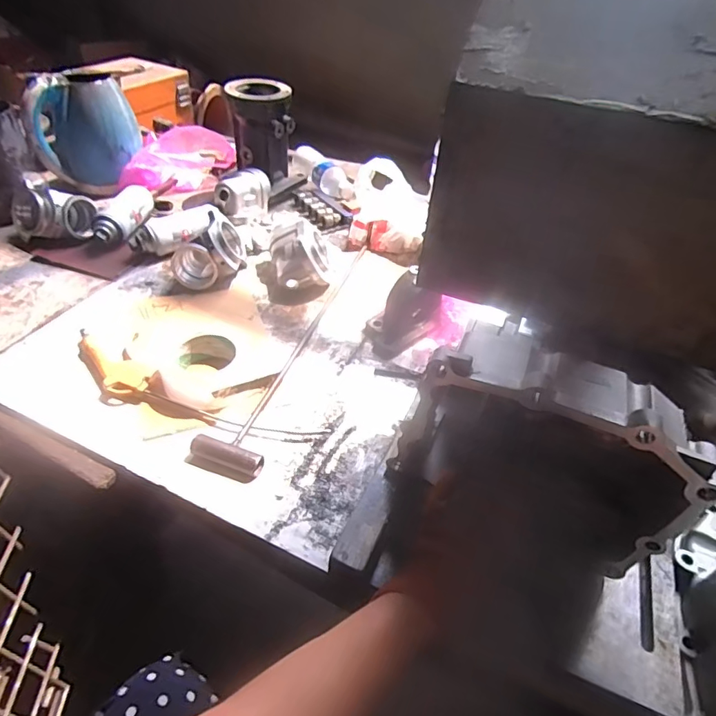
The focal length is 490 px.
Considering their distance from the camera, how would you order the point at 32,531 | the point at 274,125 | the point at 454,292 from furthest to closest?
the point at 274,125
the point at 32,531
the point at 454,292

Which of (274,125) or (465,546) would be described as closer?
(465,546)

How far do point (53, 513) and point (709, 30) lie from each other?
844mm

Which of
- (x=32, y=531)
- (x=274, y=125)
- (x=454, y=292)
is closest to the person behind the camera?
(x=454, y=292)

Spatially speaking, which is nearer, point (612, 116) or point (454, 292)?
point (612, 116)

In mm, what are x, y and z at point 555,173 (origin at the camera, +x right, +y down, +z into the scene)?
(84, -79, 211)

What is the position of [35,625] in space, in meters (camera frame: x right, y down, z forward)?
(-0.415, 0.344, 0.636)

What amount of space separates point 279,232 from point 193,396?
1.126ft

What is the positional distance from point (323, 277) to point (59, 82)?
643 mm

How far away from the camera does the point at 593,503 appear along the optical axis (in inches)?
19.31

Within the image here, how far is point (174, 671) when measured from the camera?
0.449 m

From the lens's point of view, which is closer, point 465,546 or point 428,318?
point 465,546

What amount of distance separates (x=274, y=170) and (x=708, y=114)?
96.0 cm

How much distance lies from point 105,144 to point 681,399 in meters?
1.101

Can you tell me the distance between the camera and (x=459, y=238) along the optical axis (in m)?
0.251

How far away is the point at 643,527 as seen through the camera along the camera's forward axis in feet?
1.525

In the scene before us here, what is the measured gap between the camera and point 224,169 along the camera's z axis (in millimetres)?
1157

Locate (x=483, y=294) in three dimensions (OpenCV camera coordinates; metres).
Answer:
(0.070, -0.035, 0.275)

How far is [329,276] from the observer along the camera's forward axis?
2.833 feet

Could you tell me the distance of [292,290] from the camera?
826mm

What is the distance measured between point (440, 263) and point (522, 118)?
0.084 m

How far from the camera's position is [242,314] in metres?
0.779

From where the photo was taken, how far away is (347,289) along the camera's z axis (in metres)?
0.840
